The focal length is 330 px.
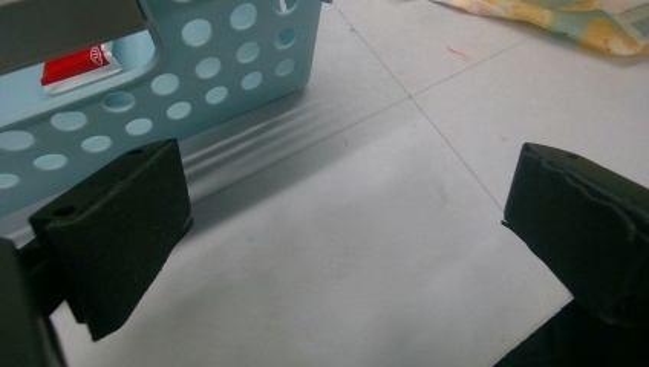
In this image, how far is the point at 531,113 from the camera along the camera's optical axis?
0.165 m

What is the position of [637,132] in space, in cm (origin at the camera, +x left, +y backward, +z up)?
(-15.7, -16.6, 2.6)

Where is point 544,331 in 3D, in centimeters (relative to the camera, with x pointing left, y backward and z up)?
(-8.2, -12.3, -5.5)

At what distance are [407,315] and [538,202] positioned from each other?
2.60 inches

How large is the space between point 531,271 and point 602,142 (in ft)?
0.268

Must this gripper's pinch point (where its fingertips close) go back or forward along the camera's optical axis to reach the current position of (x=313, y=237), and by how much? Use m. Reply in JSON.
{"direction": "forward", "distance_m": 0.023}

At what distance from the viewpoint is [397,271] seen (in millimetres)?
128

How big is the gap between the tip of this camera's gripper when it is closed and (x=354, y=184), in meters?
0.035

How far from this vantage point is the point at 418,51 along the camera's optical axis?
0.576ft

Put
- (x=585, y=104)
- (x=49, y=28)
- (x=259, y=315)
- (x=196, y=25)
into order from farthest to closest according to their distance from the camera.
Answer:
(x=585, y=104), (x=259, y=315), (x=196, y=25), (x=49, y=28)

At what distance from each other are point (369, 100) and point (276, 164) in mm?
56

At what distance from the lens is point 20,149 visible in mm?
100

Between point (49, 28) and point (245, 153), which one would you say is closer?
point (49, 28)

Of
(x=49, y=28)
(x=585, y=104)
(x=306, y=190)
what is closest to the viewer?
(x=49, y=28)

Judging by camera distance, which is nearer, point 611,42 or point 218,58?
point 218,58

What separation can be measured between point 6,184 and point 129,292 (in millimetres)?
81

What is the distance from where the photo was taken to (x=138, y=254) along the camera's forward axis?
69 millimetres

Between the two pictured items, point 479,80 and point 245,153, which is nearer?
point 245,153

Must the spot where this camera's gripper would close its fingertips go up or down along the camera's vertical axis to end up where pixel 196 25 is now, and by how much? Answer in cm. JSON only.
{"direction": "up", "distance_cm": 4.1}

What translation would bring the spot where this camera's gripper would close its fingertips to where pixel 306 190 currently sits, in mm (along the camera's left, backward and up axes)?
(12, -31, -7)

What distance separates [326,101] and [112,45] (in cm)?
9.9

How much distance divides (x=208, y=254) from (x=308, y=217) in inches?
1.59

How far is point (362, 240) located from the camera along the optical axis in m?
0.132

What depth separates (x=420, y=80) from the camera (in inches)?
6.60

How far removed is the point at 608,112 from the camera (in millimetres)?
169

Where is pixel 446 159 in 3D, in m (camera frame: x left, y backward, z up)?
(-0.055, -0.150, 0.011)

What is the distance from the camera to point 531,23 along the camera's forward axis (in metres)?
0.192
